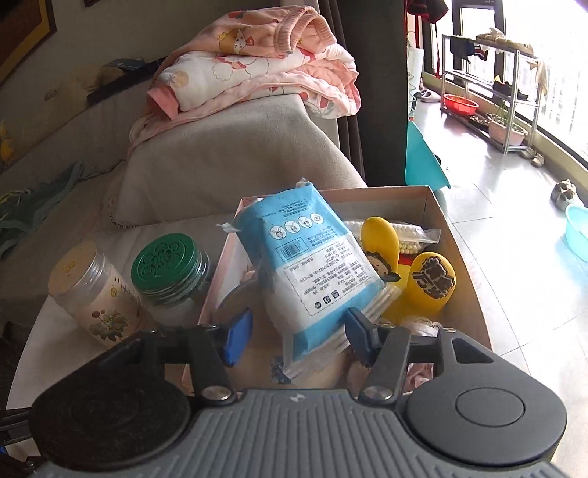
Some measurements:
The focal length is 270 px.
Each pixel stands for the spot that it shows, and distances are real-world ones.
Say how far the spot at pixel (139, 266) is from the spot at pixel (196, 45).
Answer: 30.5 cm.
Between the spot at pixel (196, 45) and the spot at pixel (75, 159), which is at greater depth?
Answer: The spot at pixel (75, 159).
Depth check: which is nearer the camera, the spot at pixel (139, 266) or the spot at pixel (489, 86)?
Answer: The spot at pixel (139, 266).
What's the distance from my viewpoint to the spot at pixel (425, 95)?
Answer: 228.5 cm.
